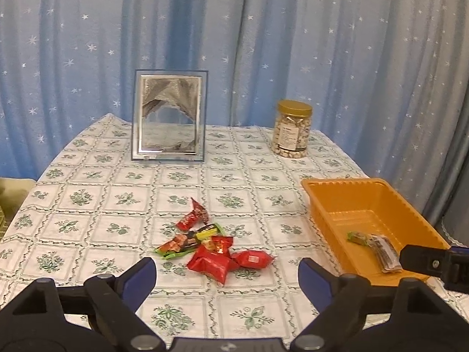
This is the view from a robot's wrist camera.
Tell me how wide the jar is. I need it in millimeters. Tell me briefly.
93 mm or so.
I need to know which is nearer the camera, the jar or the orange tray. Tell me briefly.
Going with the orange tray.
How far is it from the jar @ column 294, row 116 over to the red snack packet @ column 250, row 258? I need it in millimeters. Tell me briefly.
Estimated: 439 mm.
